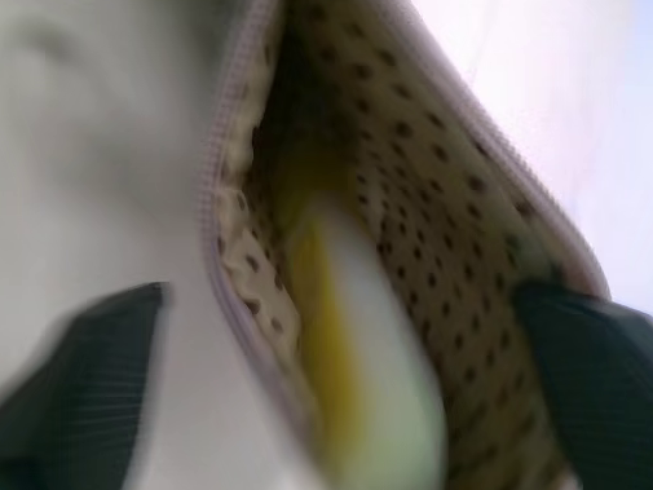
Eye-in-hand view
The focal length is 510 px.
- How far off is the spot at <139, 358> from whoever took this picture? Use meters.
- I'd estimate 0.085 meters.
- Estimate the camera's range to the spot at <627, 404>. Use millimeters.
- About 73 millimeters.
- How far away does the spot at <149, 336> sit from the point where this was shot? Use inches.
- It's about 3.6 inches away.
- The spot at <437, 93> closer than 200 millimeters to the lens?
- Yep
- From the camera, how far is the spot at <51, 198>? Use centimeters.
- 12.6 centimeters, roughly.
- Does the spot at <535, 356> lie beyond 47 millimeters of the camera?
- Yep
